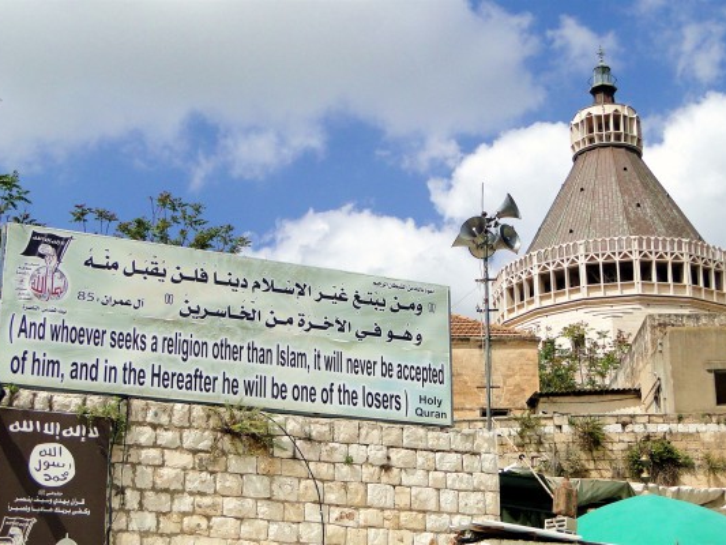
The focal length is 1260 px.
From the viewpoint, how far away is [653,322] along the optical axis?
25.9 meters

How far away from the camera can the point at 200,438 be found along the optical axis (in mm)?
11748

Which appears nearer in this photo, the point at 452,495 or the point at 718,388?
the point at 452,495

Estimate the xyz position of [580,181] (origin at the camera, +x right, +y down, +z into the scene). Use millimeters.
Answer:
(13090, -5440, 75513)

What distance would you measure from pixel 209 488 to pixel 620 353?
36937mm

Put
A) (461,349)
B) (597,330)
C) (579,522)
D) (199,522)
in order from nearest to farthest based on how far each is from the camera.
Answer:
(199,522) < (579,522) < (461,349) < (597,330)

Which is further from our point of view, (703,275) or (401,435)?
(703,275)

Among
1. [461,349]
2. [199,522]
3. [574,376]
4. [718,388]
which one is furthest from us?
[574,376]

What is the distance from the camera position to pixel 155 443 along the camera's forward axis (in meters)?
11.5

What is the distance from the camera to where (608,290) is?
7064 cm

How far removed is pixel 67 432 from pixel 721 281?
216 feet

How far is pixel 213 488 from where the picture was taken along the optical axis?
1165 centimetres

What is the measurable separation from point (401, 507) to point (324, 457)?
36.4 inches

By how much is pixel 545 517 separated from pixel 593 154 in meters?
63.3

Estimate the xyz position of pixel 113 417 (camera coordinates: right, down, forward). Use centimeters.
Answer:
(-225, 131, 1138)

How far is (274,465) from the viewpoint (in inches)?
472

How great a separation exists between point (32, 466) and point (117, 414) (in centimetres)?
91

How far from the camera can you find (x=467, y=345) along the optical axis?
2709 cm

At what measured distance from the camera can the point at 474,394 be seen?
87.6ft

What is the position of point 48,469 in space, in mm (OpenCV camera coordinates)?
(-2738, 1713, 10956)

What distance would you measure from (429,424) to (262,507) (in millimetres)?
2107

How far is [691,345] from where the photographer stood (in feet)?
75.0
